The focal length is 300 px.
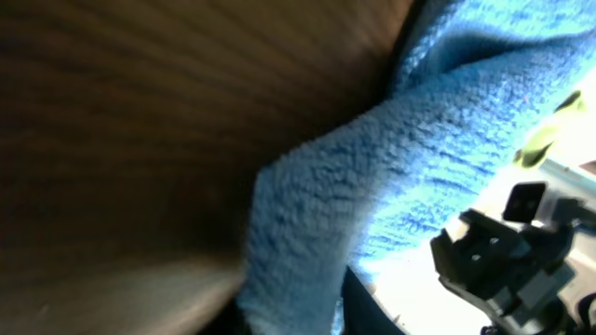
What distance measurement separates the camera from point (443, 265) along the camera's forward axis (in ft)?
0.858

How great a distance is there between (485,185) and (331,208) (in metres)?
0.056

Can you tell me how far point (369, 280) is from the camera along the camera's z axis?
0.089 m

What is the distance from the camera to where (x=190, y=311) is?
0.089 metres

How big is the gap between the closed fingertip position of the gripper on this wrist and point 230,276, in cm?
2.1

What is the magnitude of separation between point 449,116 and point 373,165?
0.081 ft

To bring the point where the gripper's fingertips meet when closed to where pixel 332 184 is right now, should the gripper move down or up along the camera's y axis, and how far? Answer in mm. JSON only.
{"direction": "up", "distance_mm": 30}

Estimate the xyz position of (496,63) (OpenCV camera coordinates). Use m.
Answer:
(0.058, -0.031, 0.088)

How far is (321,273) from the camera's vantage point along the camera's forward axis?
69 millimetres

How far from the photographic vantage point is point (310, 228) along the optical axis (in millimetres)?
67

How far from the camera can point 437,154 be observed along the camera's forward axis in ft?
0.255

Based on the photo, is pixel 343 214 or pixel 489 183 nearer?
pixel 343 214

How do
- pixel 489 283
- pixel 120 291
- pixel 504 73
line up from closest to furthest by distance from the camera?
pixel 120 291 → pixel 504 73 → pixel 489 283

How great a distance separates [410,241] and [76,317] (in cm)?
8.2

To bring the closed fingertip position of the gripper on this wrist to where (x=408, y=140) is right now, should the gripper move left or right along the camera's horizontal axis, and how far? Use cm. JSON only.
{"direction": "right", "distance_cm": 2.7}

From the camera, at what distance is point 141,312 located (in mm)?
71

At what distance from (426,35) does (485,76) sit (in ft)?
0.070

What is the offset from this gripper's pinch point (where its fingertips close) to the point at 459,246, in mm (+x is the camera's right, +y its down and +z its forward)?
(138, 34, 164)

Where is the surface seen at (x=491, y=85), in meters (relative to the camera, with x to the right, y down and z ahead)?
(0.053, -0.023, 0.083)

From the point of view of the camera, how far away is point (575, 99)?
40.9cm

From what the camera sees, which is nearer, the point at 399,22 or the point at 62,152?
the point at 62,152

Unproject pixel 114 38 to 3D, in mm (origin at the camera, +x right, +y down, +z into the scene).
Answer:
(-21, -15, 34)

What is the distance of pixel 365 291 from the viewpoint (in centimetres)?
7.0

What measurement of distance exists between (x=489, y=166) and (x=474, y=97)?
23 mm

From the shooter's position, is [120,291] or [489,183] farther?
[489,183]

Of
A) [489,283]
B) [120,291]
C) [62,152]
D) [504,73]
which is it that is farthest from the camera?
[489,283]
